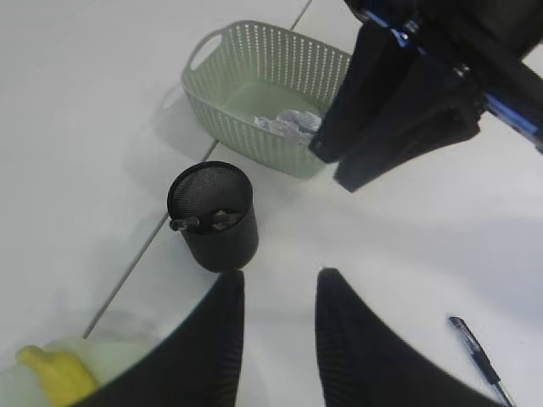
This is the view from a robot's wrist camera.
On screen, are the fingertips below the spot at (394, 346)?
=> No.
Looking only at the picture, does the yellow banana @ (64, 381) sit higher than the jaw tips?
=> No.
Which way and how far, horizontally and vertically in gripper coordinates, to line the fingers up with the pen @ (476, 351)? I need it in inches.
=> Move the gripper 7.7 in right and 8.8 in down.
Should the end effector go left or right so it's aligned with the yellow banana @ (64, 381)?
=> My answer: left.
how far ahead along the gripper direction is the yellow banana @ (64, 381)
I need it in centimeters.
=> Looks like 17.8 cm.
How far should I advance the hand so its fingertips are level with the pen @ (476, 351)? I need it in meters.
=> Around 0.227 m forward.
